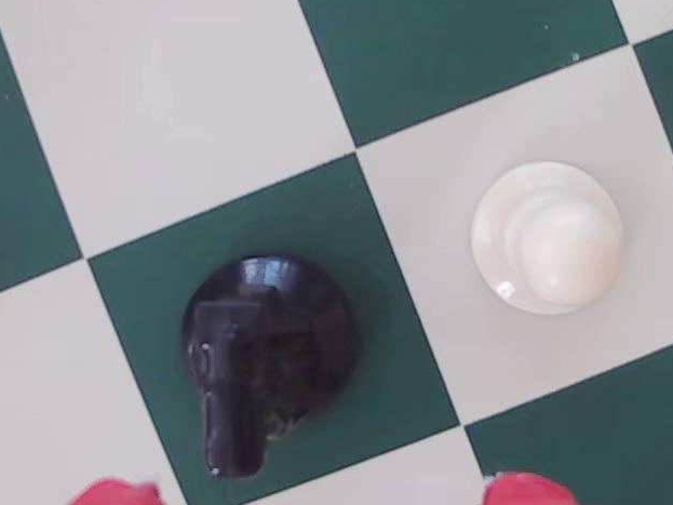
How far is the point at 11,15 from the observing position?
166 mm

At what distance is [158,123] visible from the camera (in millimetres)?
165

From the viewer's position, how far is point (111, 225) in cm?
16.7

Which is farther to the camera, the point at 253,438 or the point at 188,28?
the point at 188,28

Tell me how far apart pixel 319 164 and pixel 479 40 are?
2.5 cm

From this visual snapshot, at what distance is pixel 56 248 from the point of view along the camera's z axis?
0.549ft

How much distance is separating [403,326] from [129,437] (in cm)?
3.8

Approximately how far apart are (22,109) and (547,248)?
2.80 inches

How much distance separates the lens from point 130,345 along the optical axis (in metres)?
0.17

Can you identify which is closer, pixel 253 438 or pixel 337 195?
pixel 253 438

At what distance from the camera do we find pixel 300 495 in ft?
0.55

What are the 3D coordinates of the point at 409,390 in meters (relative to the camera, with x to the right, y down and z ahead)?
(0.009, 0.017, 0.166)

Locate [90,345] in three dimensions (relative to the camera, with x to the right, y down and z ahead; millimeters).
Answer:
(-31, 12, 168)

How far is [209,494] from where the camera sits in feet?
0.55

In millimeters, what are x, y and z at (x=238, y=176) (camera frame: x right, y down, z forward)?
(-12, -9, 165)

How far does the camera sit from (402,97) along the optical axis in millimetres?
163

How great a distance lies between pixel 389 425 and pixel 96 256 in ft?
0.14

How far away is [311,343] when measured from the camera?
0.15m

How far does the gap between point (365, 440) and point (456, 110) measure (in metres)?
0.04
